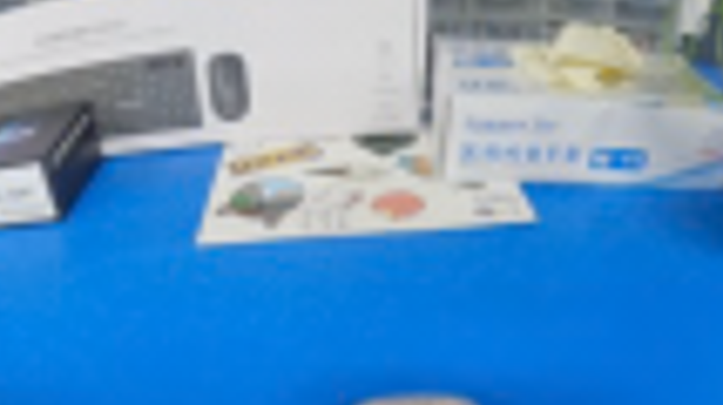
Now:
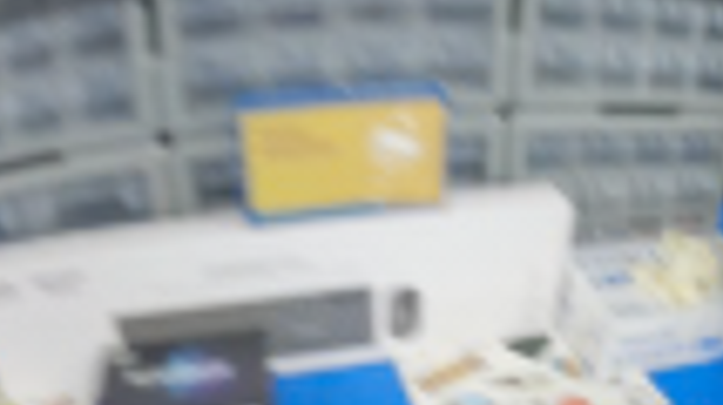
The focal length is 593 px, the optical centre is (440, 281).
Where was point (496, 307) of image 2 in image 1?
[340, 89]
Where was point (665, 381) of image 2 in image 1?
[543, 194]
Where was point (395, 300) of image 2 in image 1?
[214, 68]
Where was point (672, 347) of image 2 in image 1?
[555, 149]
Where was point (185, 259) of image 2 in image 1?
[23, 29]
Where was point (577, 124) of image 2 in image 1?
out of view
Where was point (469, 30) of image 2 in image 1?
out of view
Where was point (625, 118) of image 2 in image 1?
out of view
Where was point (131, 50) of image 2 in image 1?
out of view
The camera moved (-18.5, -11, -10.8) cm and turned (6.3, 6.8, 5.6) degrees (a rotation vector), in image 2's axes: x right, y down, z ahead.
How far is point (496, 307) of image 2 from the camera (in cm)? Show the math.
Match in image 1: (340, 89)
Lens distortion: too large to triangulate
Depth by eye ≈ 53.3 cm
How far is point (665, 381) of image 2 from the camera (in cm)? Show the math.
Match in image 1: (543, 194)
Lens distortion: too large to triangulate
Depth by eye ≈ 51.1 cm
